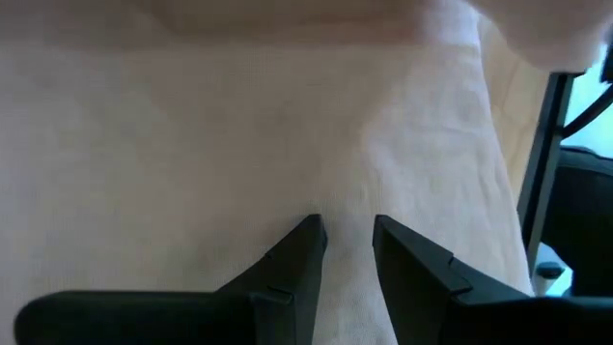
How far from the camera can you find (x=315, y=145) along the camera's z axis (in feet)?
0.383

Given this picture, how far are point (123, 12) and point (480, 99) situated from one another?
0.481ft

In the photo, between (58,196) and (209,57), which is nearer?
(58,196)

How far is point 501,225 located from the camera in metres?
0.130

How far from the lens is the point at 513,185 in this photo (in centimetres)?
14.5

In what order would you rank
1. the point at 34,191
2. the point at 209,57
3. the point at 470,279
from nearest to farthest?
the point at 470,279 < the point at 34,191 < the point at 209,57

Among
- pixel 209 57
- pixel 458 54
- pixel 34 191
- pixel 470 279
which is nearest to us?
pixel 470 279

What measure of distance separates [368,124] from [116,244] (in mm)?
96

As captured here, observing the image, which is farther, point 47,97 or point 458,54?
point 458,54

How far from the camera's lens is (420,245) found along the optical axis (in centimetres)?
7.7

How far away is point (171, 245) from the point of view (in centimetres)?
9.6

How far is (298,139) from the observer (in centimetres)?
11.6

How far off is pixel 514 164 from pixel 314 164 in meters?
0.102

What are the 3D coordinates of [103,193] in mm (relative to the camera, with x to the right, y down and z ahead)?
(-62, 6, 95)

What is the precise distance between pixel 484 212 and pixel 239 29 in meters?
0.123

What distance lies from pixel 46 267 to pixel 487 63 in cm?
19.2

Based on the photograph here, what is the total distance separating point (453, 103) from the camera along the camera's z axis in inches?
5.49

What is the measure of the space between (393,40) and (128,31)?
0.104 m

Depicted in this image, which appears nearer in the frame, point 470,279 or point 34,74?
point 470,279

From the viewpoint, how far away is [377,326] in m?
0.107

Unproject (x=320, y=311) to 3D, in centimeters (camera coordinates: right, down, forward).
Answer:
(0.5, 4.7, 10.5)

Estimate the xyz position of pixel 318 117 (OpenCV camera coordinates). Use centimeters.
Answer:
(0.4, -2.1, 12.0)

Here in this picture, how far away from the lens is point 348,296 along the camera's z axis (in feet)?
0.353
